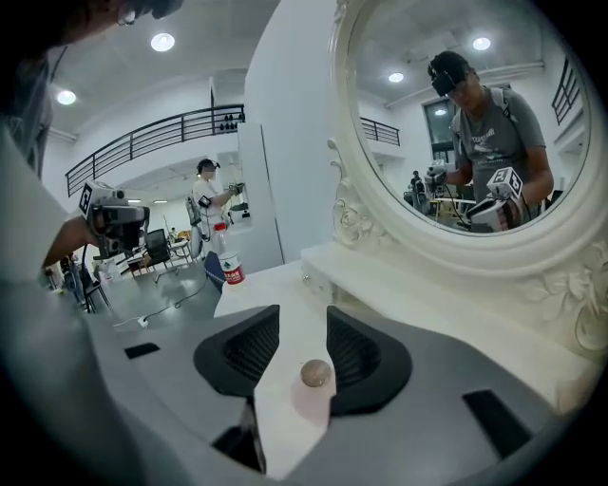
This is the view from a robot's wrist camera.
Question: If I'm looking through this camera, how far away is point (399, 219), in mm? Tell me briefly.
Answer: Along the camera's viewing axis, point (399, 219) is 247mm out.

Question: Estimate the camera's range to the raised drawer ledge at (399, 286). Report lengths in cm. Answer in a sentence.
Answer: From the lens, the raised drawer ledge at (399, 286) is about 23.1cm away.

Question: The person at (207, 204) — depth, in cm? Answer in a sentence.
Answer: From where the picture was taken, the person at (207, 204) is about 143.7cm away.

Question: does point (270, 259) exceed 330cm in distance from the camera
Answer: No.

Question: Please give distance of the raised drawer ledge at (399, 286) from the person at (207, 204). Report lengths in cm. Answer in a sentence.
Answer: The segment joining the raised drawer ledge at (399, 286) and the person at (207, 204) has a length of 183.1cm.

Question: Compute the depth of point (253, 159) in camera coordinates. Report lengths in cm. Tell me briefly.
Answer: The z-distance from the camera to point (253, 159) is 131.6cm.

